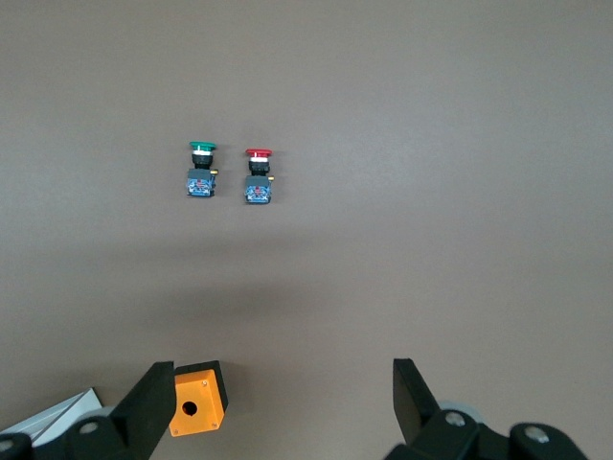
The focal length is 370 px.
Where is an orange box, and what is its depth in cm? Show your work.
Location: (198, 397)
Edge pixels: (190, 365), (201, 433)
Apparent size = sqrt((201 - 190)**2 + (433 - 365)**2) = 69 px
True size ~ 9.8 cm
Depth = focal length * true size / apparent size = 370 * 9.8 / 69 = 52.6 cm
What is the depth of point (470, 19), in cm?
52.9
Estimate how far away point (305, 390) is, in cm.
59.7
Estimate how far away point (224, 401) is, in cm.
58.0
